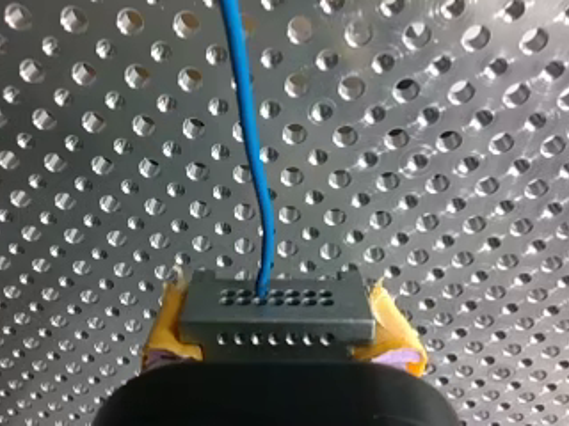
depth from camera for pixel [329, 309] About 11.6 centimeters
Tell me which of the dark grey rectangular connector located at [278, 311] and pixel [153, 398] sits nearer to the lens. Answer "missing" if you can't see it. Pixel [153, 398]
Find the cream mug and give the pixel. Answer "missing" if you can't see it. missing
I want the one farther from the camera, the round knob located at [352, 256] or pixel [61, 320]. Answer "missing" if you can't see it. missing
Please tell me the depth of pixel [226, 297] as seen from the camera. About 12.1 centimeters
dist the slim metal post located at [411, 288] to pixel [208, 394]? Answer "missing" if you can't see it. missing
